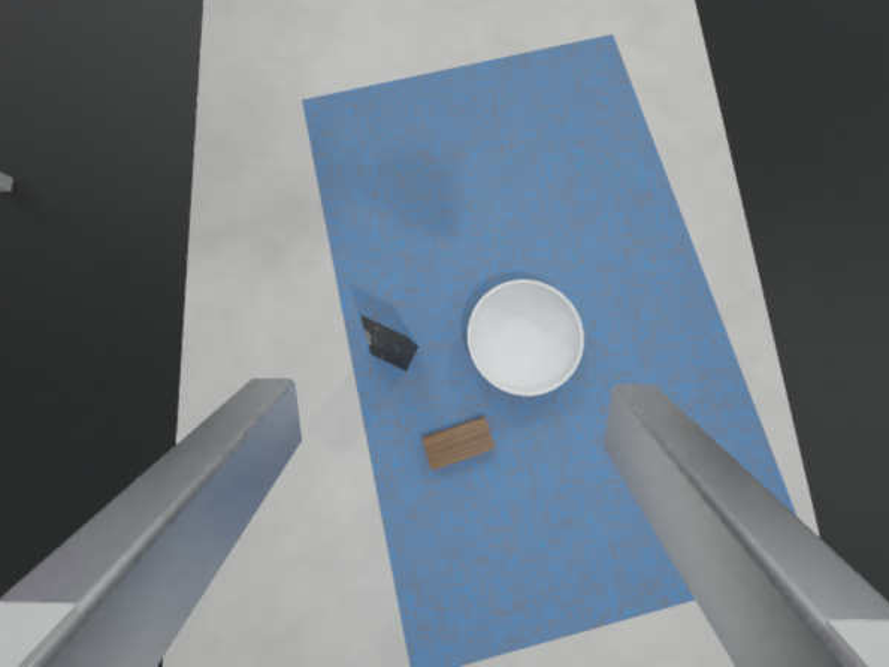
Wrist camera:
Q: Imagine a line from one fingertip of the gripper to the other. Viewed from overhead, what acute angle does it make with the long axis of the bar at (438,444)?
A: 19 deg
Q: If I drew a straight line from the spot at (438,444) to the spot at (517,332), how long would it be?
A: 16 centimeters
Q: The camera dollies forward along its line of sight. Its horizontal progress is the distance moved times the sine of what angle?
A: 7 deg
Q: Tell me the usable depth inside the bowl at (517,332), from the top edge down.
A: 4 centimeters
